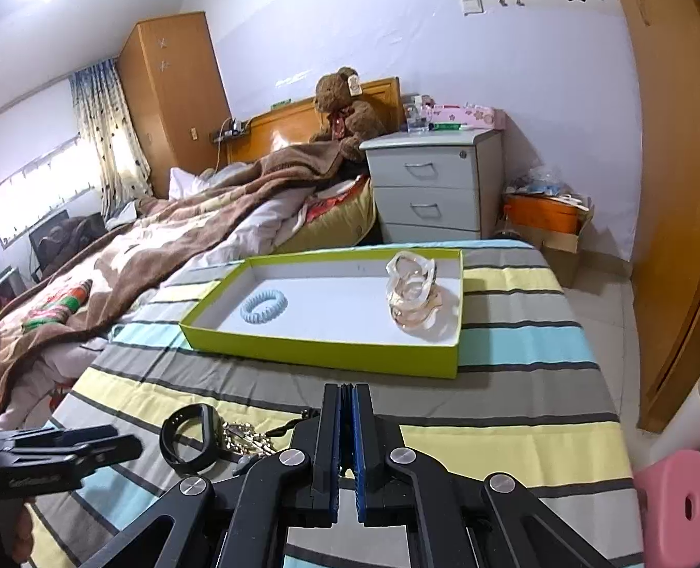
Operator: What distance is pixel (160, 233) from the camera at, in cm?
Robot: About 114.6 centimetres.
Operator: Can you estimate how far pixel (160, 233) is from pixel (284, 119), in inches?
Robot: About 40.9 inches.
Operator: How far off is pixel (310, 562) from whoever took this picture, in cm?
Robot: About 12.3 centimetres.
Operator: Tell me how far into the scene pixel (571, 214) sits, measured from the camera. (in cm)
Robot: About 92.5 centimetres.
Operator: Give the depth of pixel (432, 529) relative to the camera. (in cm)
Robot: About 4.8 centimetres.
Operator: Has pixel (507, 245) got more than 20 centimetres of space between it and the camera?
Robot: Yes.
